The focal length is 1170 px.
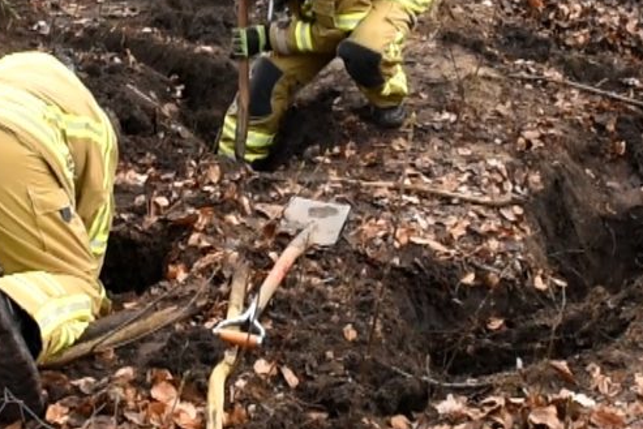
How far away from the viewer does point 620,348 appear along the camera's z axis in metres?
4.94

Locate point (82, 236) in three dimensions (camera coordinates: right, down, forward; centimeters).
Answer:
(-99, 9, 482)

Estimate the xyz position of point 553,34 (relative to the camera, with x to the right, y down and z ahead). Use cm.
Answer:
(173, -135, 885)

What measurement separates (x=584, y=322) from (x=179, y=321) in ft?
6.09

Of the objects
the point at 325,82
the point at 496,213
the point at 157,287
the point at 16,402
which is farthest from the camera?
the point at 325,82

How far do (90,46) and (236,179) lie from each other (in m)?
2.54

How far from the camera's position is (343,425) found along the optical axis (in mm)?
4448

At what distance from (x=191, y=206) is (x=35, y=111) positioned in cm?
134

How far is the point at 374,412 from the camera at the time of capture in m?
4.66

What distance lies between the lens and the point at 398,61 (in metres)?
6.90

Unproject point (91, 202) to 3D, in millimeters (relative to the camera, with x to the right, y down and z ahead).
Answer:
(-997, -51, 5039)

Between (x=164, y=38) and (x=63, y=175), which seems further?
(x=164, y=38)

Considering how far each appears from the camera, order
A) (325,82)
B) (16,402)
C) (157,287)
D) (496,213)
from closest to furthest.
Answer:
(16,402) → (157,287) → (496,213) → (325,82)

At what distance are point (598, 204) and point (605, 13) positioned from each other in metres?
2.82

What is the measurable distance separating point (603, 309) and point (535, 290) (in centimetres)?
44

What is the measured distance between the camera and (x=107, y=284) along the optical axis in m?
5.80

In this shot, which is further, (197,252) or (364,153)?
(364,153)

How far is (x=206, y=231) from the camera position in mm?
5624

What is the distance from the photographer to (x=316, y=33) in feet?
22.9

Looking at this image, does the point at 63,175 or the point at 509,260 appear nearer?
the point at 63,175

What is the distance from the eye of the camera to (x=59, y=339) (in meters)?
4.50

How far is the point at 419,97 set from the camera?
744cm

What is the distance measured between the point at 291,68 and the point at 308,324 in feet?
8.41
